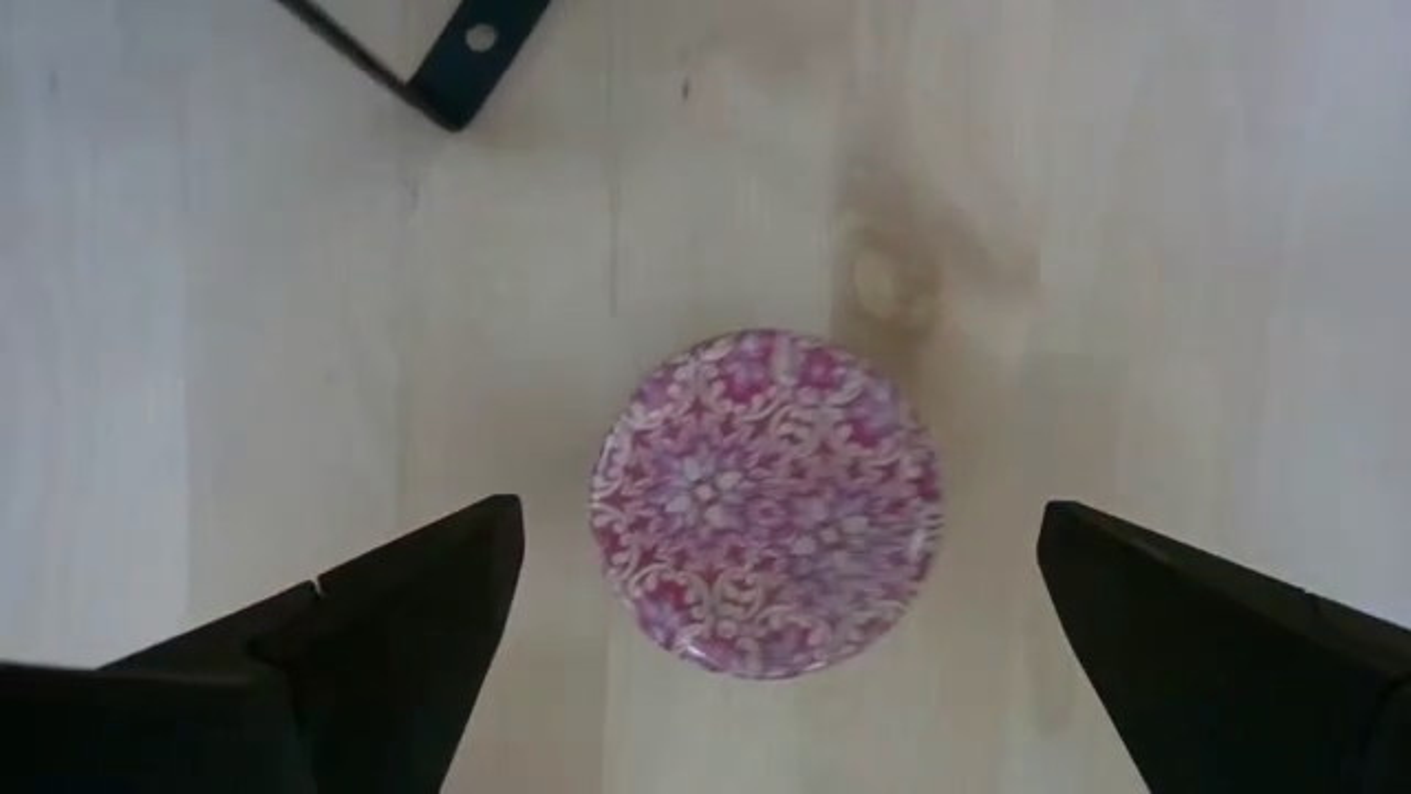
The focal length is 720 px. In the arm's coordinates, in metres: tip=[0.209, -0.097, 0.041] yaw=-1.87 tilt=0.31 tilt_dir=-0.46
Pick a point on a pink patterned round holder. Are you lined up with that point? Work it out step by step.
Pink patterned round holder: at (768, 506)
Spot straight below the gripper: (767, 513)
Error right in the image: about 0.001 m
Error up in the image: about 0.001 m
Image right, in the arm's axes = (cos(yaw), sin(yaw)) = (cos(-1.87), sin(-1.87)) = (-0.295, -0.956)
Image up, in the arm's axes = (-sin(yaw), cos(yaw)) = (0.956, -0.295)
Move = error right * image right + error up * image up = 0.001 * (-0.295, -0.956) + 0.001 * (0.956, -0.295) = (0.001, -0.001) m
New position = tip + move = (0.209, -0.097) + (0.001, -0.001) = (0.210, -0.098) m
Distance to move = sqrt(0.001^2 + (-0.001)^2) = 0.001 m
Lined up (within 0.02 m)? 0.001 < 0.02, so yes
